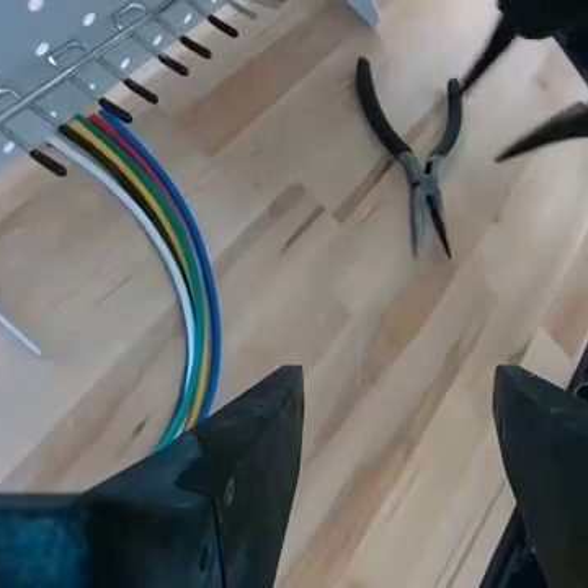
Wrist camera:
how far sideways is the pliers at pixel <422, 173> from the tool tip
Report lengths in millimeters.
36 millimeters right

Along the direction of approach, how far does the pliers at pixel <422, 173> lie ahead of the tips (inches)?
approximately 11.8 inches

